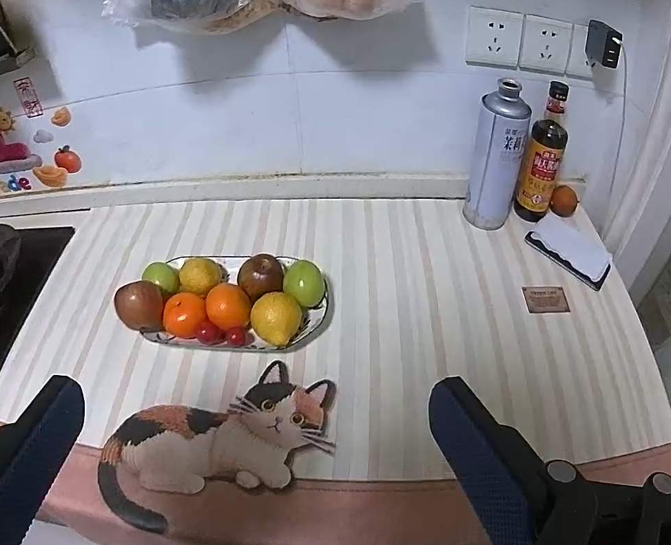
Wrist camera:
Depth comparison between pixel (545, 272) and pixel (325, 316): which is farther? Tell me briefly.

Pixel (545, 272) is the farther one.

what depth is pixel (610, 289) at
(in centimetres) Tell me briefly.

That's 60.0 cm.

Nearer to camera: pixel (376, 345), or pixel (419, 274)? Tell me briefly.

Pixel (376, 345) is in front.

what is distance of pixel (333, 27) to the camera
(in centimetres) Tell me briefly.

Maybe 52.8 cm.

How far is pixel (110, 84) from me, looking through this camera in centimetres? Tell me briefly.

I'd say 57.0 cm.

